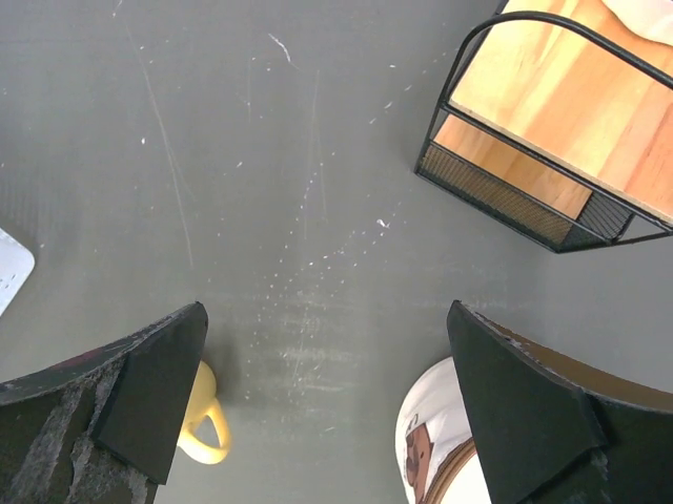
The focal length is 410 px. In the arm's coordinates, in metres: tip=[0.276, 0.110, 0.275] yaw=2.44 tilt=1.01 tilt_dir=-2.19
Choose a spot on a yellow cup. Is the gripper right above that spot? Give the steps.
Yellow cup: pixel (204, 404)
Spot straight below the gripper: (360, 310)
Gap right in the picture ≈ -0.136 m
Gap up in the picture ≈ -0.084 m
Picture right, in the arm's axes = (cos(yaw), sin(yaw)) = (cos(2.44), sin(2.44)) = (-0.764, 0.645)
Picture up, in the arm's axes = (-sin(yaw), cos(yaw)) = (-0.645, -0.764)
Move = gap right × picture right + gap up × picture up = -0.136 × (-0.764, 0.645) + (-0.084) × (-0.645, -0.764) = (0.158, -0.024) m
Target = tip + move = (0.276, 0.110) + (0.158, -0.024) = (0.434, 0.086) m
Distance to move = √(0.158² + (-0.024)²) = 0.160 m
Lined up (within 0.02 m)? 0.160 ≥ 0.02, so no
